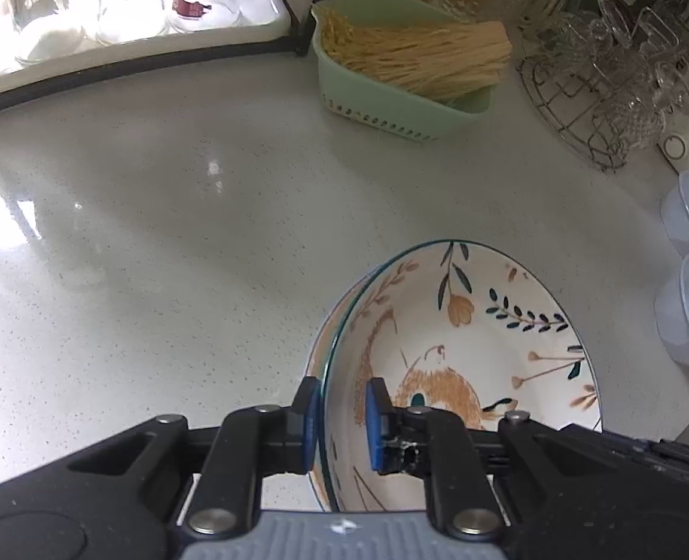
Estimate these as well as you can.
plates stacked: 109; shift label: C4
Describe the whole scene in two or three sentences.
A black two-fingered gripper with blue pads reaches over a speckled pale countertop, around the rim of a decorated plate with another dish behind it. Along the back are a tray of white items, a green basket holding yellow strands that look like dried noodles, and a wire rack with clear glassware.
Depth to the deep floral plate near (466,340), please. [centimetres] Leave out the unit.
22.0
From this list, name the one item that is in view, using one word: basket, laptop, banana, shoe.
Basket
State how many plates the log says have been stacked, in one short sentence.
The log says 109 plates have been stacked.
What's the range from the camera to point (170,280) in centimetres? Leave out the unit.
24.7
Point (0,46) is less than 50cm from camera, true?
yes
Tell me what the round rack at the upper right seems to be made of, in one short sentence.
It seems to be made of metal wire.
